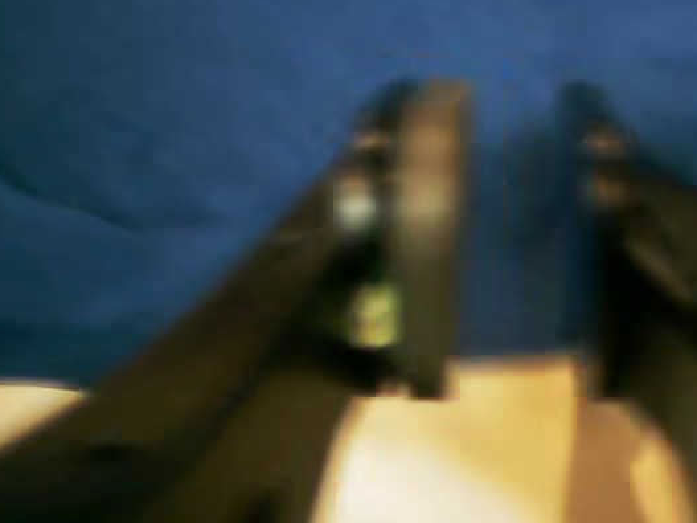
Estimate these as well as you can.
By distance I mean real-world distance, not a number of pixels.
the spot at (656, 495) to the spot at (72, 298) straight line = 245 millimeters
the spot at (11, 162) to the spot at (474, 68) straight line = 238 millimeters
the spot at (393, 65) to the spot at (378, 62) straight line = 6 millimeters
